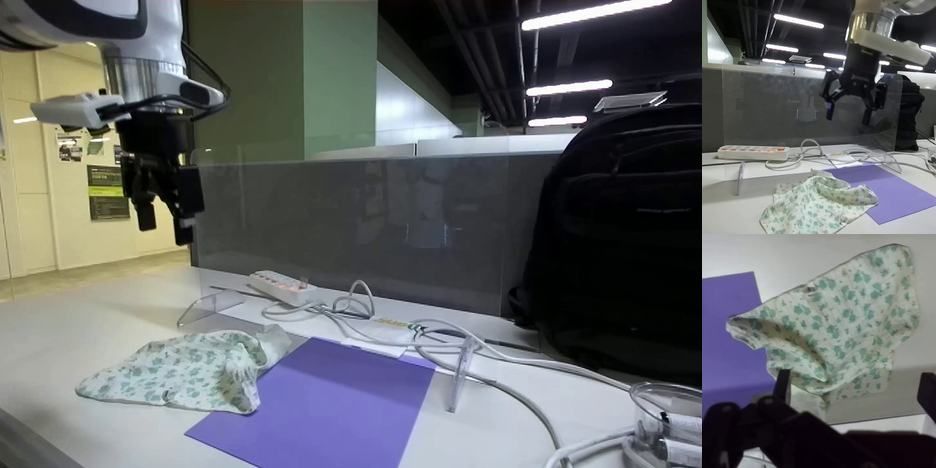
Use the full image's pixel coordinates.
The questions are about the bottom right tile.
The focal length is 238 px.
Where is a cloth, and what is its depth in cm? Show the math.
Pixel: (852, 315)
Edges: (769, 372), (917, 299)
Span in pixels = sqrt((917 - 769)^2 + (372 - 299)^2) = 165 px
Physical span ≈ 27.5 cm
Depth = focal length * physical span / span in pixels = 238 * 27.5 / 165 = 39.7 cm
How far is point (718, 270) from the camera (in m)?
0.336
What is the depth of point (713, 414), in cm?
10.2
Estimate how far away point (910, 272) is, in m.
0.368
